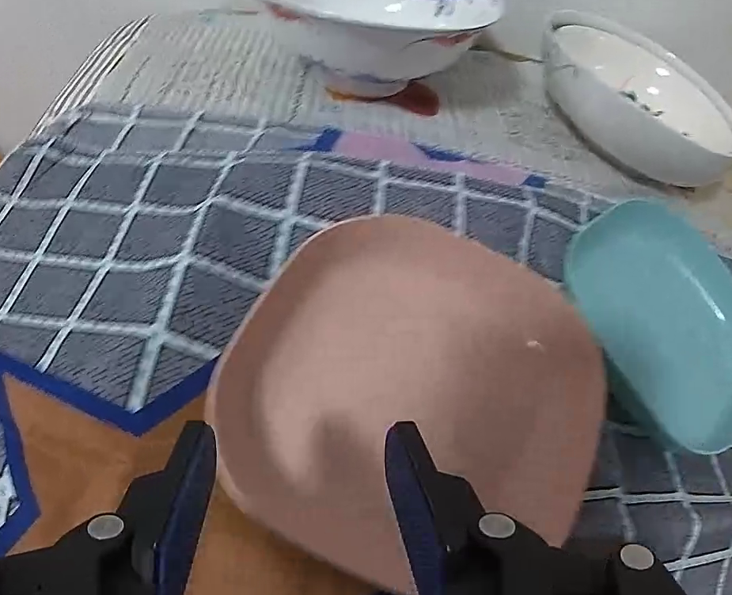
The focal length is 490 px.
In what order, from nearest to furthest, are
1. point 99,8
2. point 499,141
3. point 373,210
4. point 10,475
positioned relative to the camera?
point 10,475
point 373,210
point 499,141
point 99,8

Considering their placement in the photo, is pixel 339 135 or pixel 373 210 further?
pixel 339 135

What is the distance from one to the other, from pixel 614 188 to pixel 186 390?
1.023ft

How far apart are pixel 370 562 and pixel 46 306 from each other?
0.174m

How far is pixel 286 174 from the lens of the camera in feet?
0.810

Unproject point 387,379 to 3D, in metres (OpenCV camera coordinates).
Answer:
(0.009, 0.032, 0.188)

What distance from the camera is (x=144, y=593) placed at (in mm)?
60

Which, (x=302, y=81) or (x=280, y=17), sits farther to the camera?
(x=302, y=81)

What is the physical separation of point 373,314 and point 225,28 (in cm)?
31.4

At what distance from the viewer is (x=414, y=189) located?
25.6 centimetres

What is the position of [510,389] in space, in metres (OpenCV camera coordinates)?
(0.059, 0.037, 0.191)

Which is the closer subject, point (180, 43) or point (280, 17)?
point (280, 17)

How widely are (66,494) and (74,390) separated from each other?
41mm

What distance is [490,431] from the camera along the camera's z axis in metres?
0.182

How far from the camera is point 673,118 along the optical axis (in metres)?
0.372

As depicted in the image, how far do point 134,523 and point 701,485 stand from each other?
258 millimetres

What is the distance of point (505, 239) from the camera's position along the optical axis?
256 mm

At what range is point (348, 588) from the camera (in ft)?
0.512

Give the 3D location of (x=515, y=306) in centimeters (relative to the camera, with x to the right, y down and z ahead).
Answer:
(6.5, 0.3, 20.4)

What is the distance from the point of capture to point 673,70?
14.35 inches

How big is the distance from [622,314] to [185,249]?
0.229 m

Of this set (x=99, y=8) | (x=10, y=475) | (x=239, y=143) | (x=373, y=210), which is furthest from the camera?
(x=99, y=8)

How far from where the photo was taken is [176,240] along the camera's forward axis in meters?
0.213
